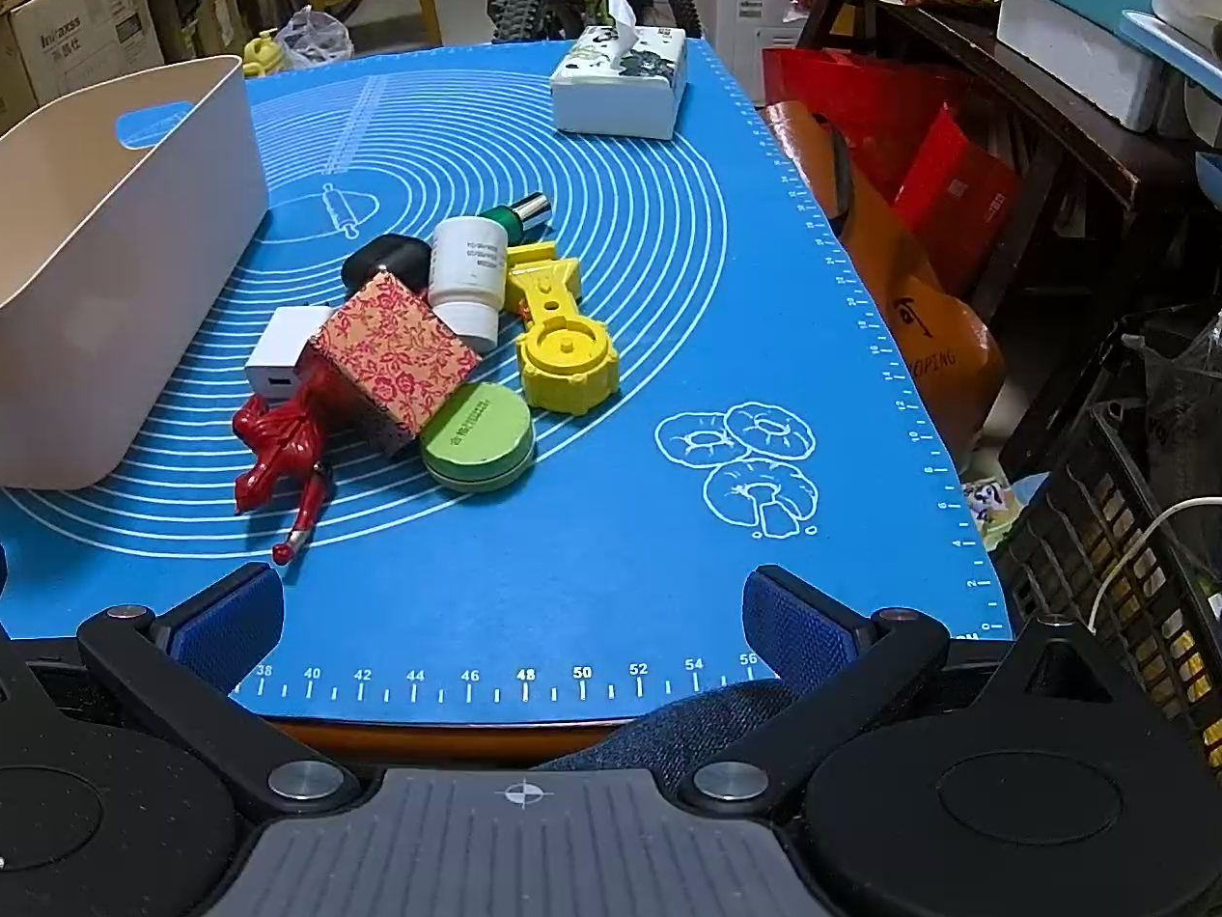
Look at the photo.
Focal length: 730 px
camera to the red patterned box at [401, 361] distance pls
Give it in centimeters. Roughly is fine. 30
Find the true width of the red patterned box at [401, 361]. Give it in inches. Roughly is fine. 2
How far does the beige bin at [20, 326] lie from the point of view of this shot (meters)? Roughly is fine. 0.24
